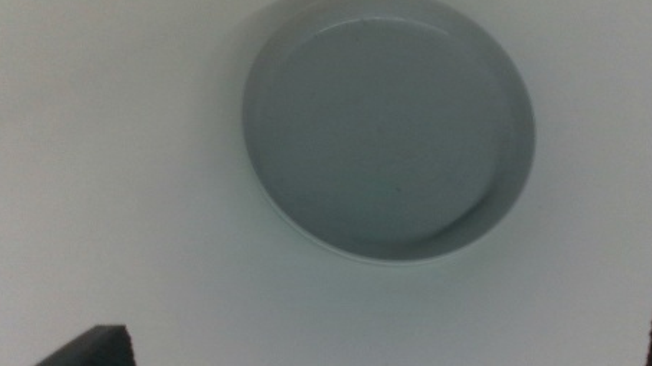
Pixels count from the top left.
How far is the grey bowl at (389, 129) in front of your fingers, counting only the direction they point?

310 mm along the approach axis.

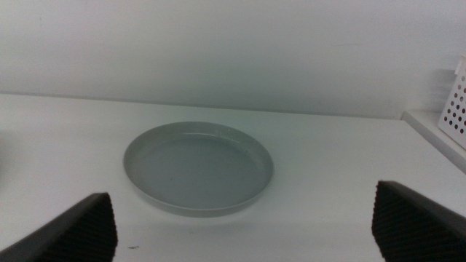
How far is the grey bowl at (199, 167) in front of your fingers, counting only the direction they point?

289 mm along the approach axis.

